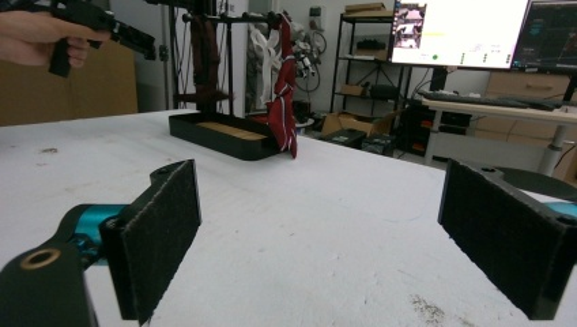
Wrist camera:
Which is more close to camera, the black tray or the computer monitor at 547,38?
the black tray

